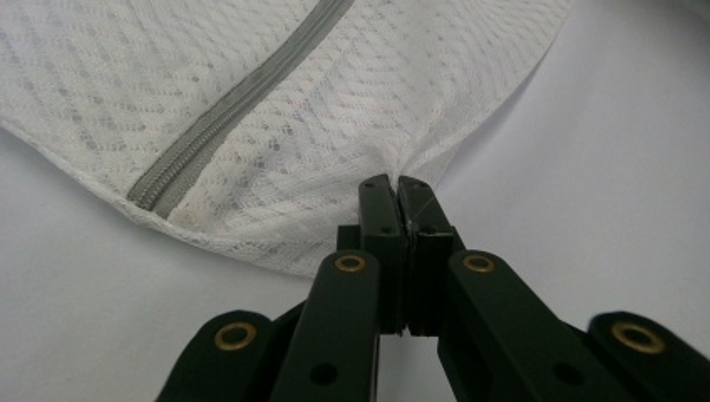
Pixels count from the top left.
Tell me the distance from the viewpoint to the spot at (581, 307). [meters]
0.123 m
Tell me the distance from the viewpoint to the spot at (9, 190). [meters]
0.092 m
Tell me the distance from the viewpoint to the spot at (51, 46). [meters]
0.108 m
Tell me the distance from the viewpoint to the spot at (106, 126). [meters]
0.104 m
